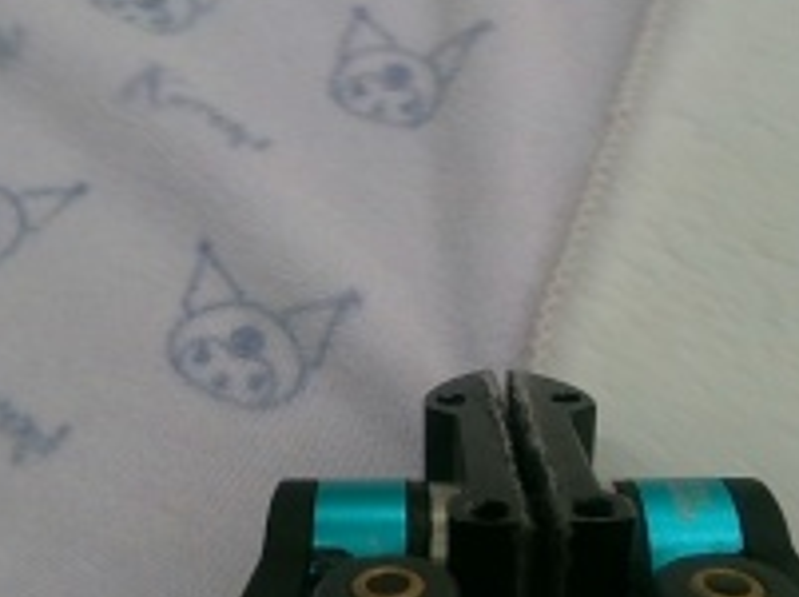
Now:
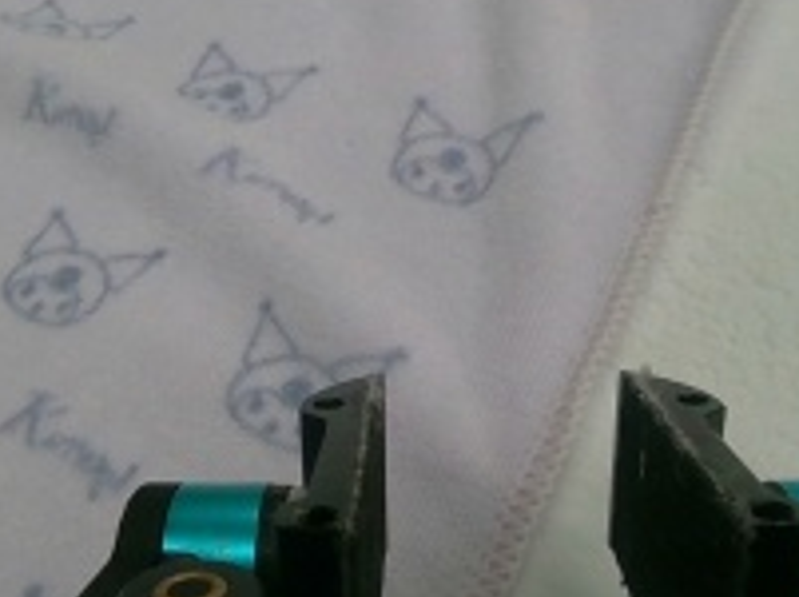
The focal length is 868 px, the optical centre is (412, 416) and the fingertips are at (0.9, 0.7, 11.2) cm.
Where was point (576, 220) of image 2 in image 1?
[531, 140]
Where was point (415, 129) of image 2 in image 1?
[355, 42]
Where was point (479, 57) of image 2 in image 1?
out of view
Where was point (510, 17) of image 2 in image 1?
out of view
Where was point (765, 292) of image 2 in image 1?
[768, 264]
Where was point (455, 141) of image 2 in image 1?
[399, 55]
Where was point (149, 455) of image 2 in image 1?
[82, 415]
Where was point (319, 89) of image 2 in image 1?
out of view
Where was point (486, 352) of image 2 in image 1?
[447, 297]
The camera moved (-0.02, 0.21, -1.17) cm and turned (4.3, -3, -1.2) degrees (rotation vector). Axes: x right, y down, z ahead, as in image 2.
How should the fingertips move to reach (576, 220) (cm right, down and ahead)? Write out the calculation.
Match in image 1: (531, 140)
Lens distortion: small
Corrected for the turn = (531, 140) rotated by (-4.3, 3, 1.2) degrees = (580, 211)
Shift in y = 211 - 220 = -9 px, too small to triangulate
Estimated depth ≈ 15.7 cm
Right of the camera = (x - centre x) × depth / focal length = (576 - 412) × 15.7 / 868 = 3.0 cm
Down from the camera = (y - centre y) × depth / focal length = (220 - 416) × 15.7 / 868 = -3.5 cm
From the fingertips = (right, down, depth) - fingertips = (3.0, -3.5, 15.7) - (0.9, 0.7, 11.2) = (2.1, -4.2, 4.5) cm
Between the fingers? no
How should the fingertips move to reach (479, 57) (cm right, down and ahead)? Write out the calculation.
Match in image 1: out of view, so can't triangulate
Estimated depth ≈ 18.5 cm
Right of the camera = (x - centre x) × depth / focal length = (479 - 412) × 18.5 / 868 = 1.4 cm
Down from the camera = (y - centre y) × depth / focal length = (57 - 416) × 18.5 / 868 = -7.7 cm
From the fingertips = (right, down, depth) - fingertips = (1.4, -7.7, 18.5) - (0.9, 0.7, 11.2) = (0.5, -8.4, 7.3) cm
Between the fingers? no
